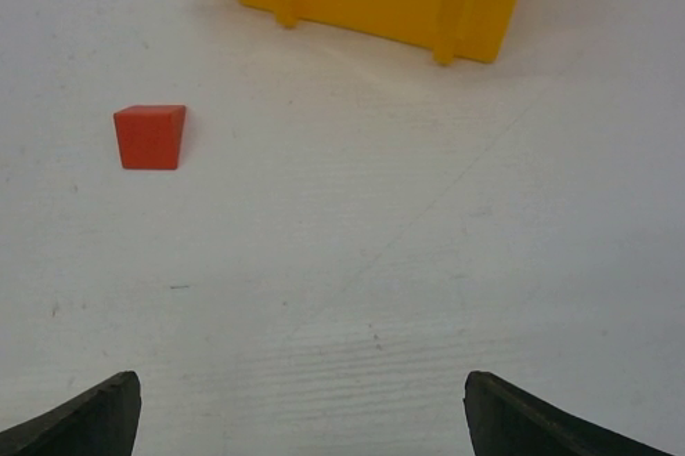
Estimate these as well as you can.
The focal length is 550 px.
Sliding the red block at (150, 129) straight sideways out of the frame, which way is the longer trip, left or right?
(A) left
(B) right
B
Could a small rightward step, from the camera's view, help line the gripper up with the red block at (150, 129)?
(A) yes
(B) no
B
